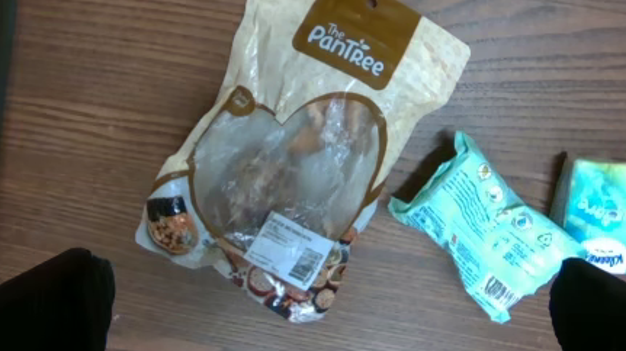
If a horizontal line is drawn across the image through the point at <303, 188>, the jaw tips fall below it.
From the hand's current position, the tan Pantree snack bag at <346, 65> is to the right.
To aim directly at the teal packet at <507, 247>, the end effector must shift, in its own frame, down.
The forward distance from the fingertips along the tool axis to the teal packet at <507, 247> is 17 centimetres.
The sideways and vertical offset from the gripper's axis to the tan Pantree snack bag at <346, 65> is 1 centimetre to the right and 4 centimetres down.
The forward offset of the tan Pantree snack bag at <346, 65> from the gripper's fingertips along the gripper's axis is 22 centimetres.
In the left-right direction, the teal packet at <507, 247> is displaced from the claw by 12 centimetres to the right.
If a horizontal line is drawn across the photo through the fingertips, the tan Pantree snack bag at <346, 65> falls above it.
